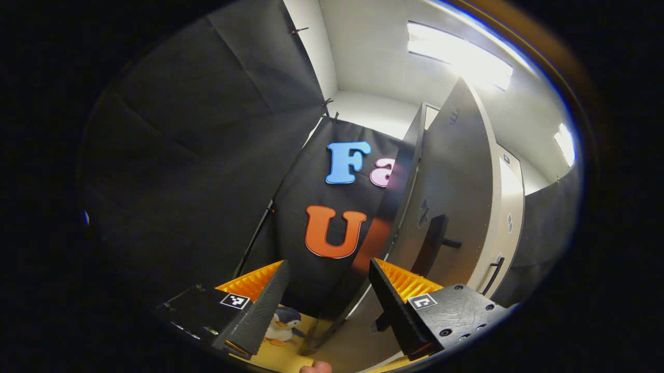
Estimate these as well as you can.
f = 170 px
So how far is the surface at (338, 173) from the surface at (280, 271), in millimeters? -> 821 mm.
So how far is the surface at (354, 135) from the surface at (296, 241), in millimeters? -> 816 mm.
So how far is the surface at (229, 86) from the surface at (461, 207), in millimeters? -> 678 mm.
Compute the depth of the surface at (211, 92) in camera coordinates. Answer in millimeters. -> 328 mm.
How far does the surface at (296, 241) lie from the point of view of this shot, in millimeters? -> 791 mm.
